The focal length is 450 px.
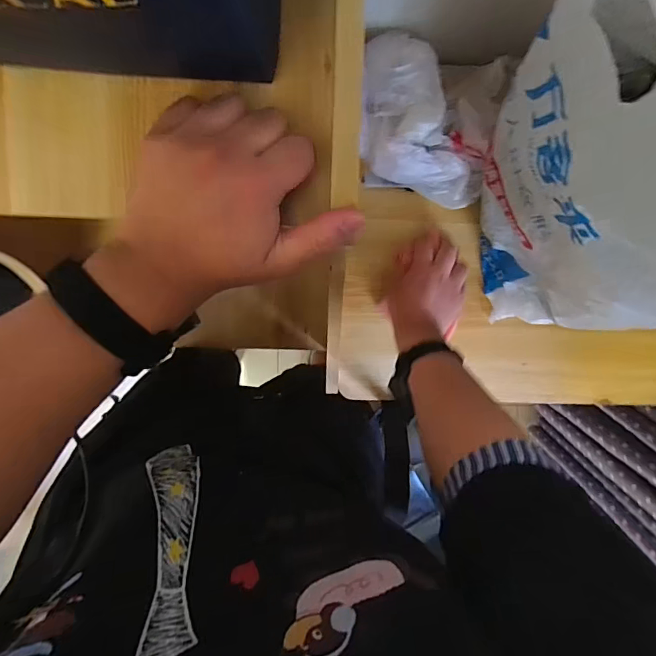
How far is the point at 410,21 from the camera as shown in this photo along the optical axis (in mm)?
493

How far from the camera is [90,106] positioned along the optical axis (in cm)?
29.5

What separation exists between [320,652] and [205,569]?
0.266 feet

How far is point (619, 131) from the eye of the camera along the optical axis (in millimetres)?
273

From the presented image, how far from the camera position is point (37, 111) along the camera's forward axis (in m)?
0.296

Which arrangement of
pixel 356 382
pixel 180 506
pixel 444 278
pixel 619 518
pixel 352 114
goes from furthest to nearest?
1. pixel 619 518
2. pixel 356 382
3. pixel 444 278
4. pixel 180 506
5. pixel 352 114

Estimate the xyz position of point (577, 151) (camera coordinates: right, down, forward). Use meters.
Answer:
(0.192, -0.136, 0.321)

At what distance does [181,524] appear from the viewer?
0.902 ft

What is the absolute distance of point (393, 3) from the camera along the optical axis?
18.97 inches

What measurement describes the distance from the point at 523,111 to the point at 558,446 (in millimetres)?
1175

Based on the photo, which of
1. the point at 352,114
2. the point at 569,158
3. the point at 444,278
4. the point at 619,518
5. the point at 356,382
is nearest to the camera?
the point at 352,114

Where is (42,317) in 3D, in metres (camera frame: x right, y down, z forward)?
(-0.152, -0.007, 0.253)

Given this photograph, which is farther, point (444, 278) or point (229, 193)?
point (444, 278)

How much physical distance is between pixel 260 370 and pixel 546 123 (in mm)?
1191

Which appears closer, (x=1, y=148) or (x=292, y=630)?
(x=292, y=630)

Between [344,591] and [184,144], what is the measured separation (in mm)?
264

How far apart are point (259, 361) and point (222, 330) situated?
64.2 cm

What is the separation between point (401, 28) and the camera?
0.498 meters

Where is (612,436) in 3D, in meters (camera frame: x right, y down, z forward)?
(0.672, 0.253, 1.034)

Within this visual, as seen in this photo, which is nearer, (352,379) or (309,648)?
(309,648)

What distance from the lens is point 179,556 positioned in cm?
26.3

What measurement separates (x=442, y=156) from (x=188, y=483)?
1.524 feet

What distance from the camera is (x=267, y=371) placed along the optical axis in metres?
1.434
